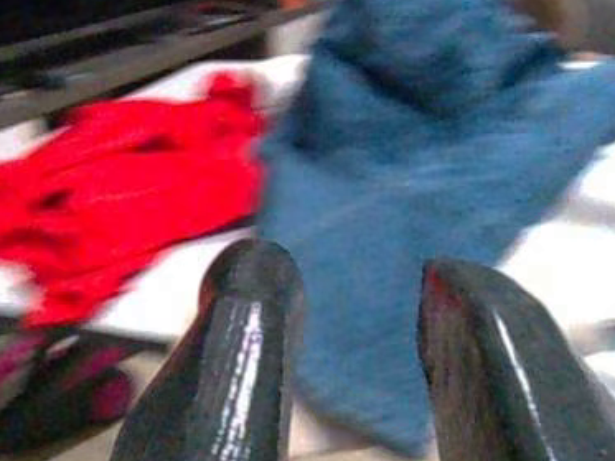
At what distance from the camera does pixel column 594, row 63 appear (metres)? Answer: 0.467
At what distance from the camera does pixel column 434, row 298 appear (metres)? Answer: 0.082
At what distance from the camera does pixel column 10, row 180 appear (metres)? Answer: 0.529
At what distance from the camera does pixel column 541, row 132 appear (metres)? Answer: 0.405
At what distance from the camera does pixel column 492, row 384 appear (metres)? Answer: 0.068
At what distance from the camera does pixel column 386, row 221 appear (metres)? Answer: 0.353
